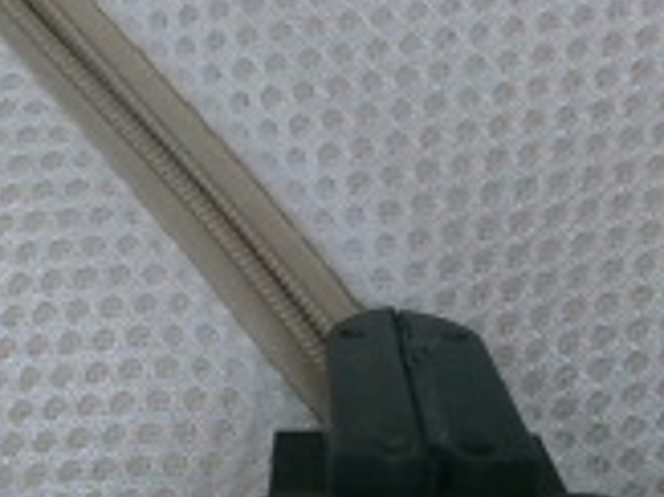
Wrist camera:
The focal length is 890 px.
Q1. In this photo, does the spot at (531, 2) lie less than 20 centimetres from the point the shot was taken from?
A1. Yes

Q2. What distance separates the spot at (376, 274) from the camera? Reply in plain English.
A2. That's 10.7 centimetres.

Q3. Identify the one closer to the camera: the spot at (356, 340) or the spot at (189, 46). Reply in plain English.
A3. That's the spot at (356, 340).

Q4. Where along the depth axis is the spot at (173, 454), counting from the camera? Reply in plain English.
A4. The camera is 10.2 centimetres from the spot at (173, 454).

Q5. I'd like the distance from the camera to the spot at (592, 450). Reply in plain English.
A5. That's 9.5 centimetres.

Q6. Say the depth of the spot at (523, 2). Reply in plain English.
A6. It's 11.9 centimetres away.

